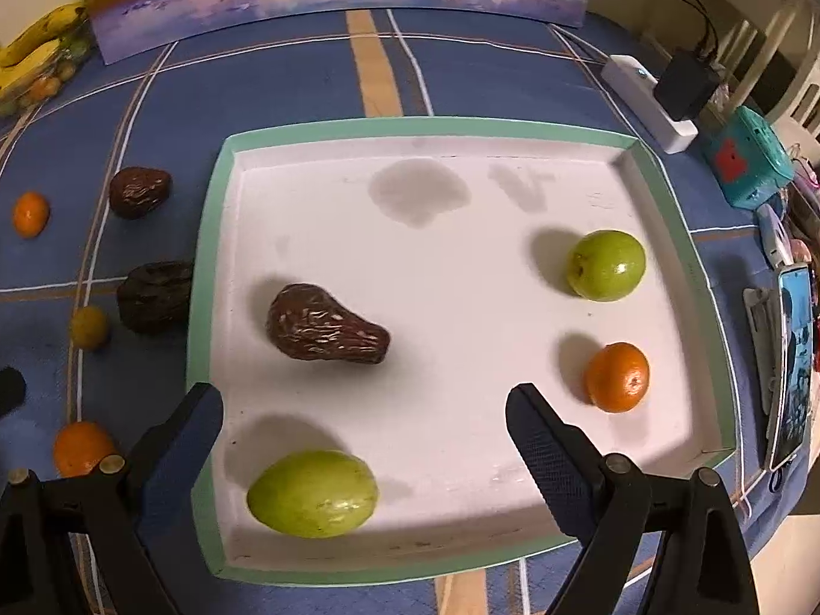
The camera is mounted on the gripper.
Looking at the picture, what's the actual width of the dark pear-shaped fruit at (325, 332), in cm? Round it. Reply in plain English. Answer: Measured across, the dark pear-shaped fruit at (325, 332) comes to 3 centimetres.
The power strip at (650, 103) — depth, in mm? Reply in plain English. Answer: The power strip at (650, 103) has a depth from the camera of 237 millimetres.
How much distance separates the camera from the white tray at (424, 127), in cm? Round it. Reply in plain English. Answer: From the viewpoint of this photo, the white tray at (424, 127) is 21 centimetres away.
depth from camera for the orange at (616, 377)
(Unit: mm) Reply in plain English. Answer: In this image, the depth of the orange at (616, 377) is roughly 140 millimetres.
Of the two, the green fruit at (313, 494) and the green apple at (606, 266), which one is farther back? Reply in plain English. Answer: Of the green fruit at (313, 494) and the green apple at (606, 266), the one with the larger depth is the green apple.
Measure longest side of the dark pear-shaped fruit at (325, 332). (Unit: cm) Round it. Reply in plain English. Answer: The real-world length of the dark pear-shaped fruit at (325, 332) comes to approximately 5 centimetres.
